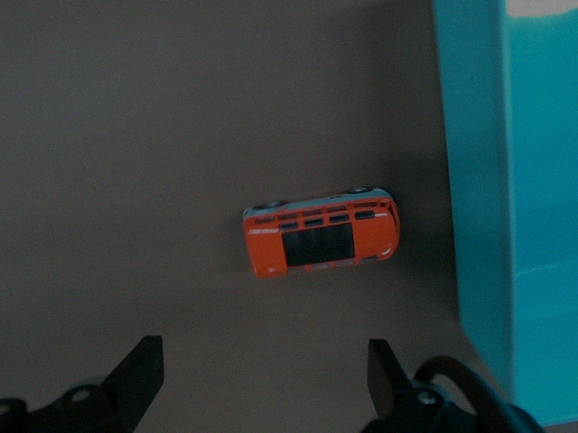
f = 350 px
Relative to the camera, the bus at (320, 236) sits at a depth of 24.9 centimeters.
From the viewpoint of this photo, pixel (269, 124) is 27.9 centimeters away.
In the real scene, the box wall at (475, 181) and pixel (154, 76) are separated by 24.8 centimeters, point to point.
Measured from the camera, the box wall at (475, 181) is 23.7 centimeters away.
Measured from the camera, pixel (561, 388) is 25.9 centimeters away.
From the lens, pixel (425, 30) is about 26.2 centimeters away.
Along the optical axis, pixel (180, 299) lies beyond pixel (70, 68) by 5.5 centimeters.
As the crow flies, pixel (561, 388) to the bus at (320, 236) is 21.4 centimeters.
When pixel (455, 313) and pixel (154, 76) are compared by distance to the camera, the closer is pixel (154, 76).
